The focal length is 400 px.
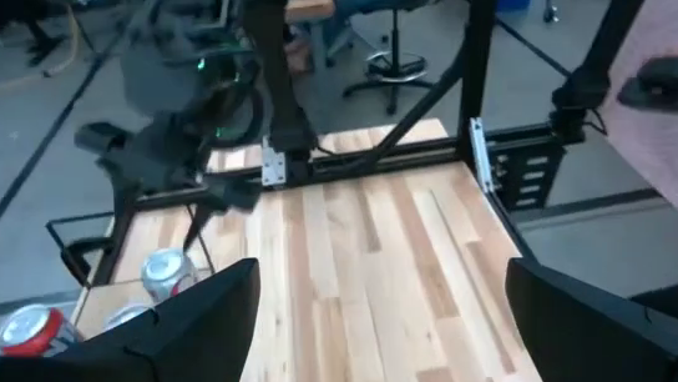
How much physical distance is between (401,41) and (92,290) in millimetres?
2911

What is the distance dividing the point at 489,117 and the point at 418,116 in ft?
5.659

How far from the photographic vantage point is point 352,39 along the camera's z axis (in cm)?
323.2

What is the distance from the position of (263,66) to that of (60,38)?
3.896m

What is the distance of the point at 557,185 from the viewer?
78.69 inches

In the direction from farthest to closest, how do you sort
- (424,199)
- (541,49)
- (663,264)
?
1. (541,49)
2. (663,264)
3. (424,199)

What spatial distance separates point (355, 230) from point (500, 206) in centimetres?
28.7

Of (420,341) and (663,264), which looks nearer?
(420,341)

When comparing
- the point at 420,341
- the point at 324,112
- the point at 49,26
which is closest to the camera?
the point at 420,341

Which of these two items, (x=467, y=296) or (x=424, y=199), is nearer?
(x=467, y=296)

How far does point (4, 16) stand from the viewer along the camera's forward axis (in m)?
3.395

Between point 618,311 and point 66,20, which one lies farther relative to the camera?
point 66,20

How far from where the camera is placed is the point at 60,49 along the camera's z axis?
367.9 centimetres

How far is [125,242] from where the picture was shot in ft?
2.567

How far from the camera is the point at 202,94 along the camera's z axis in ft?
1.137

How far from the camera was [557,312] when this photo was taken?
8.3cm

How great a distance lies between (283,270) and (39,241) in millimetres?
1814

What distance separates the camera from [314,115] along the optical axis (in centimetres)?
243.9

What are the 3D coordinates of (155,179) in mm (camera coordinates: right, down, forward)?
(-174, -11, 385)

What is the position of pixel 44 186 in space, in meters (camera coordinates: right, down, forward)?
(-1.634, -0.023, 2.251)

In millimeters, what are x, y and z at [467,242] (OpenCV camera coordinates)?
(233, 94, 722)

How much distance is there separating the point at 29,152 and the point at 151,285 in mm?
2650

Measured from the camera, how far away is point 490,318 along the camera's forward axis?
603mm
